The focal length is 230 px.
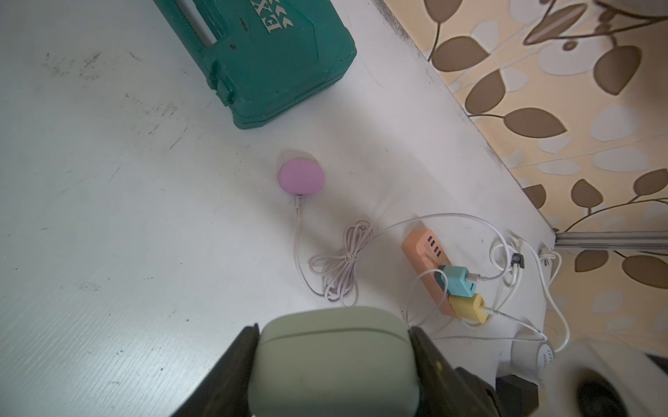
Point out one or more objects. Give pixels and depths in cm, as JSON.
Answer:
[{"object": "orange power strip", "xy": [423, 249], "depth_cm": 37.6}, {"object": "bluetooth headset", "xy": [334, 361], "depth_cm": 6.9}, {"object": "pink case", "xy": [301, 179], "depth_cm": 29.2}]

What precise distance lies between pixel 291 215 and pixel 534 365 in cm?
58.5

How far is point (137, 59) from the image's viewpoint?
0.243 meters

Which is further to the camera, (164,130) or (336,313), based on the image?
(164,130)

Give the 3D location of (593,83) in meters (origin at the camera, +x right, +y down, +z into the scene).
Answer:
(0.460, -0.207, 0.411)

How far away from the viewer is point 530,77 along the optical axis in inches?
17.58

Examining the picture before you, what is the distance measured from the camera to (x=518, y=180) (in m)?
0.638

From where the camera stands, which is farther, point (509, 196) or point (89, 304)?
point (509, 196)

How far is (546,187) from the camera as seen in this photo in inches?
24.28

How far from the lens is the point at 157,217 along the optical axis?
23.8 centimetres

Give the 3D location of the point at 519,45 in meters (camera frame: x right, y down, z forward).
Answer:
(0.334, -0.273, 0.416)

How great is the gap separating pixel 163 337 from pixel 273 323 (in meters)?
0.225

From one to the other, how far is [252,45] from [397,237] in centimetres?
31.8

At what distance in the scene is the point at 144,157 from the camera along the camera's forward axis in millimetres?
237

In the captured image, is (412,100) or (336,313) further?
(412,100)

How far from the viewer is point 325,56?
0.951 ft

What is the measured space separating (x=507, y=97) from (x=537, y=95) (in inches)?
1.91

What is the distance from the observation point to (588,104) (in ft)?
1.433
